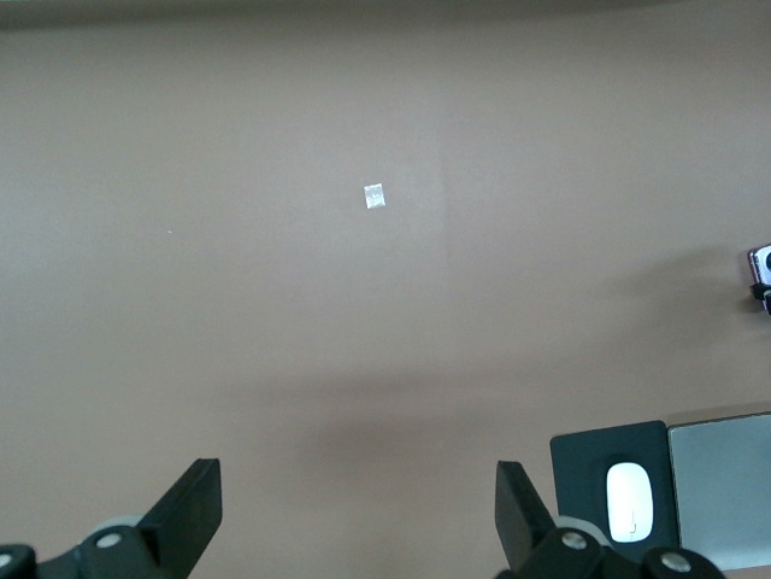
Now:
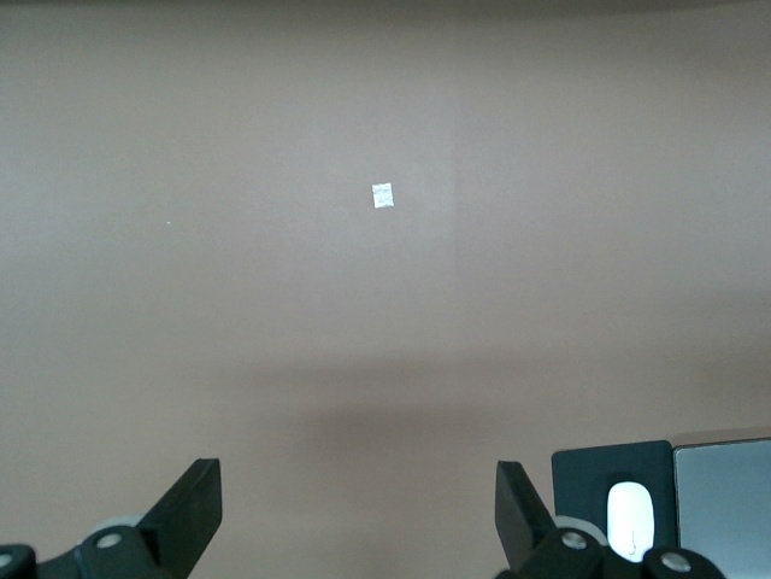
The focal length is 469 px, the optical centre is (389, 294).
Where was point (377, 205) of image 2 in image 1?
[369, 206]
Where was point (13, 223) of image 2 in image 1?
[20, 240]
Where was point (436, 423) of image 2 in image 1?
[437, 414]
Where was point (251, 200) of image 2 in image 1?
[248, 207]
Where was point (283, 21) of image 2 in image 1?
[271, 34]
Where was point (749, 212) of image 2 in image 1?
[729, 196]
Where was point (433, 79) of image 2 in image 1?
[417, 82]
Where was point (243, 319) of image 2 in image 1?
[245, 321]
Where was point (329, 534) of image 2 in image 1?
[338, 528]
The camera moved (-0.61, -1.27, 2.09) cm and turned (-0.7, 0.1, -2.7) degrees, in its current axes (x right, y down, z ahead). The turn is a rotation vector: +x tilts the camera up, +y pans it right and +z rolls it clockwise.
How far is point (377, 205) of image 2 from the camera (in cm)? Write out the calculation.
Match in image 1: (369, 206)
Lens distortion: small
With the camera's turn undone = (369, 206) rotated by (0.7, -0.1, 2.7) degrees = (372, 199)
Disparity in y = 199 - 205 = -6 px, too small to triangulate
Estimated depth ≈ 59.9 cm
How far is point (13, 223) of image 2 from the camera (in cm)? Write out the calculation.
Match in image 1: (20, 240)
Lens distortion: small
With the camera's turn undone = (20, 240) rotated by (0.7, -0.1, 2.7) degrees = (21, 217)
Disparity in x = 21 - 13 = 8 px, too small to triangulate
Estimated depth ≈ 60.1 cm
